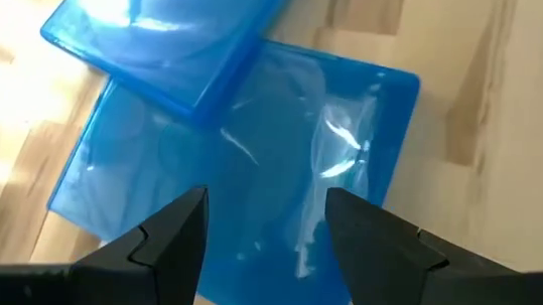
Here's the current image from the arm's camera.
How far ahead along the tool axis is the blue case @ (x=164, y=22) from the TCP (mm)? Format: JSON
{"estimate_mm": 107}

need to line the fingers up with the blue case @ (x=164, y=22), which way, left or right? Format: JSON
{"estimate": "left"}

